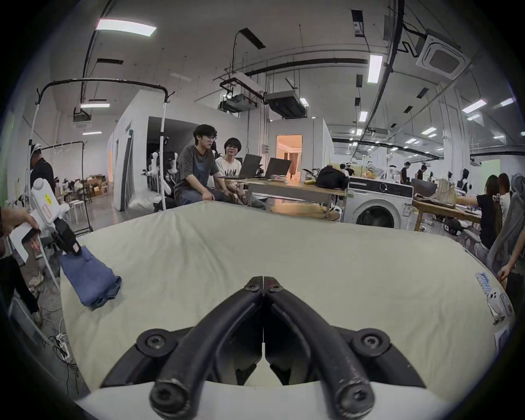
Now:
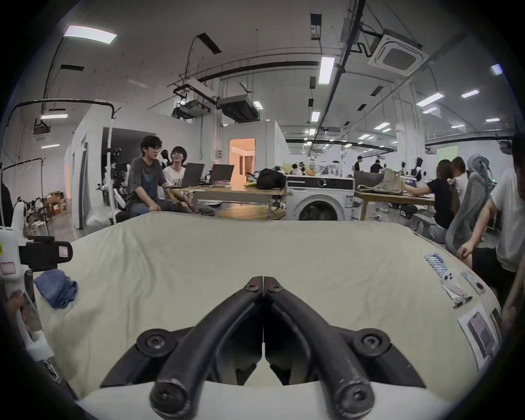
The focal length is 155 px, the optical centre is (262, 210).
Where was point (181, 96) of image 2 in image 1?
[228, 90]
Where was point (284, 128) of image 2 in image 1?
[330, 127]
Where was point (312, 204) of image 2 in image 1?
[369, 208]
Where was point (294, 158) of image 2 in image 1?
[339, 158]
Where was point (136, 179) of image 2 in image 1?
[188, 166]
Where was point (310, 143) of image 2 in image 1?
[356, 144]
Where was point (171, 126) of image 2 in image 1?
[218, 119]
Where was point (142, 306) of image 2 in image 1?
hidden
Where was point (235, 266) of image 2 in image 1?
[319, 270]
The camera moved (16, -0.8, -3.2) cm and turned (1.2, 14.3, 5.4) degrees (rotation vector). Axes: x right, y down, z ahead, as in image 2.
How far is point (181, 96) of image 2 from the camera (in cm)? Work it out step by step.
Match in image 1: (228, 90)
Lens distortion: too large to triangulate
Depth by eye ~ 385.7 cm
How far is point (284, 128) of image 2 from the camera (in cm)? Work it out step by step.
Match in image 1: (330, 127)
Lens distortion: too large to triangulate
Depth by eye ~ 733.7 cm
